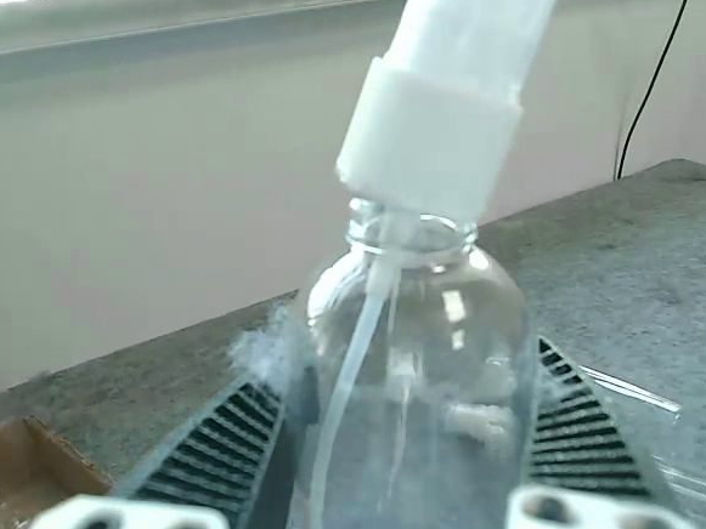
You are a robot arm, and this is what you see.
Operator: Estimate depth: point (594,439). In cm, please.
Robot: Roughly 9.0 centimeters.
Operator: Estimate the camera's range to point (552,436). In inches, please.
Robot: Roughly 3.7 inches.
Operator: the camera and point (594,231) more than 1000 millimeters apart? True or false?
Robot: False.
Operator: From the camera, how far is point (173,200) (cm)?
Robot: Roughly 43.5 centimeters.
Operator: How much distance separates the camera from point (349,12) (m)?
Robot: Roughly 0.455 meters.
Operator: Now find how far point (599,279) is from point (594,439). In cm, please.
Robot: Roughly 39.7 centimeters.
